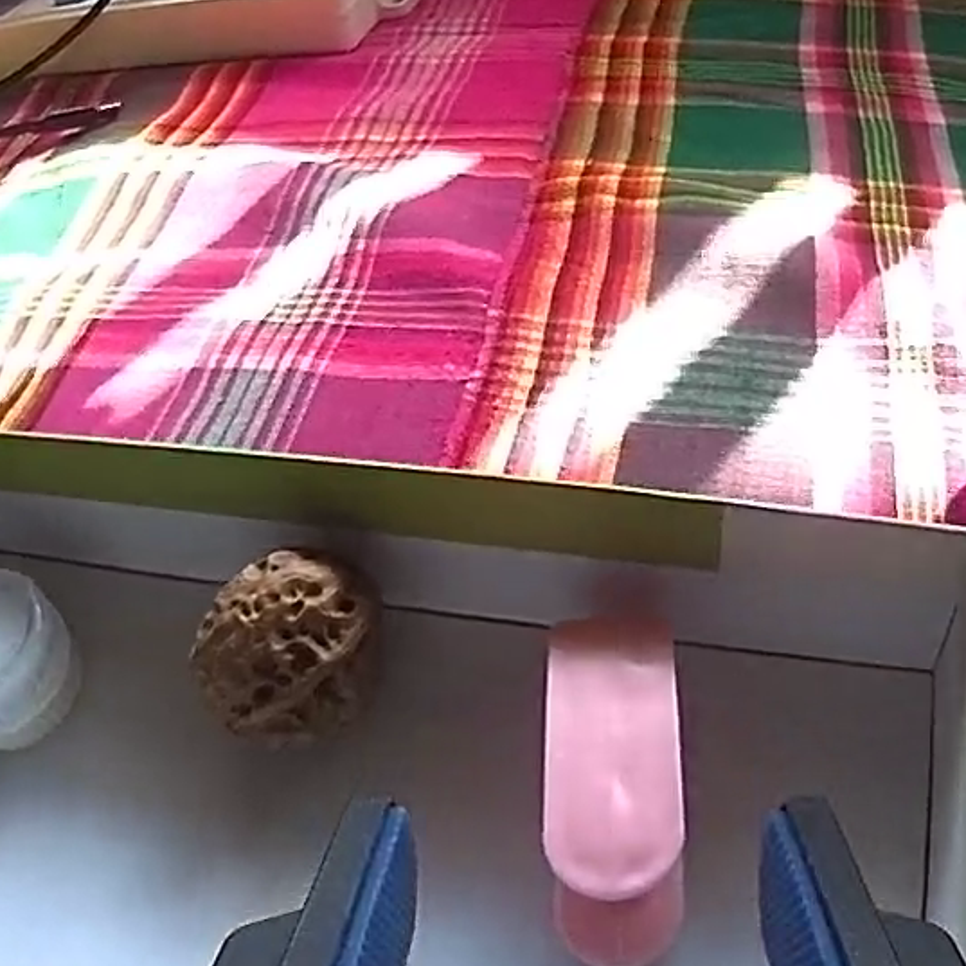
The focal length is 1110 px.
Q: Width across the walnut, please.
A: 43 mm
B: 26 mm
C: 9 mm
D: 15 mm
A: B
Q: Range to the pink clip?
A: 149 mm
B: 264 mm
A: A
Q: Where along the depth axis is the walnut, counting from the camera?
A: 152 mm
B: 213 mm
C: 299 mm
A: A
